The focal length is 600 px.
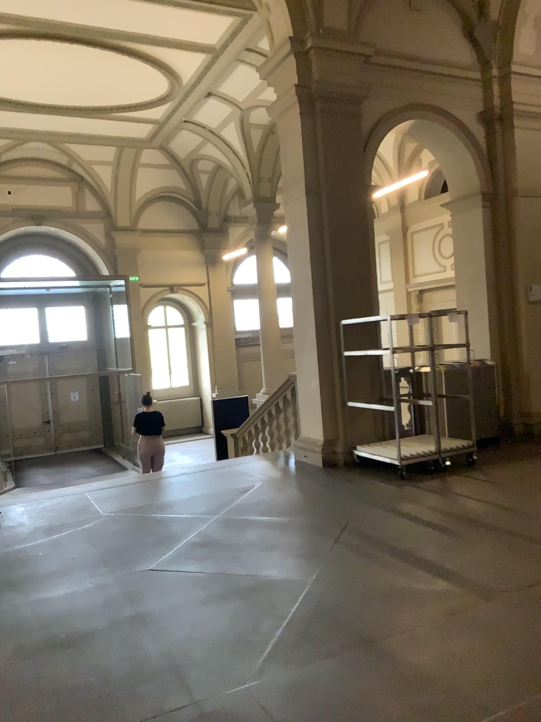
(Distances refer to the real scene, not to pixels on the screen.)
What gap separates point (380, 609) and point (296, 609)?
18.0 inches

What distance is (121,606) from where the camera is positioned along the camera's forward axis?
3.52 m

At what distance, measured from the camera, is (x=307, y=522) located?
4.78m

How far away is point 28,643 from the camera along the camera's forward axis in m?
3.17

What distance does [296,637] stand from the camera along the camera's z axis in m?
3.00

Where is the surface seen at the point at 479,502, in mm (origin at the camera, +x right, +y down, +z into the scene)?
(1713, 1181, 4980)

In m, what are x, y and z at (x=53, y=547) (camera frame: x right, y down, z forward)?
(-1.67, 1.44, 4.62)

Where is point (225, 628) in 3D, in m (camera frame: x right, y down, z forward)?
(-0.24, 1.41, 3.15)

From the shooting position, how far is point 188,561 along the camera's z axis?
414cm

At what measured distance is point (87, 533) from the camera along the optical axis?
4902 mm

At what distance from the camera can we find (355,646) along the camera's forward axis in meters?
2.88

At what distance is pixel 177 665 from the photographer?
9.28ft

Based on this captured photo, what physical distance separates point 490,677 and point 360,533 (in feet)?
6.19

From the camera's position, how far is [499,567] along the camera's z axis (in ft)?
12.1
